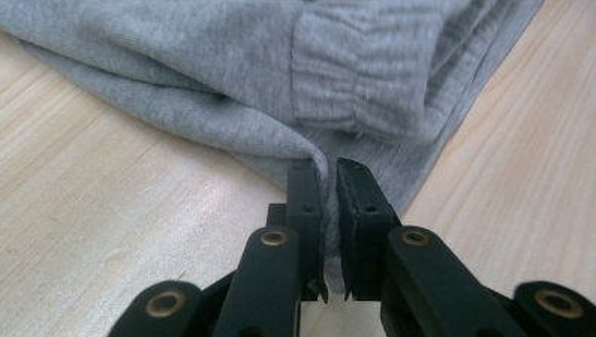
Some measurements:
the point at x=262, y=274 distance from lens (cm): 5.9
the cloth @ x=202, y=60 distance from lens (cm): 9.2
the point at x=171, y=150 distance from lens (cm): 12.2
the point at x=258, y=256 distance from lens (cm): 6.3
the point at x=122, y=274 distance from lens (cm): 10.5
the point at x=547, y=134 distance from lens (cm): 14.5
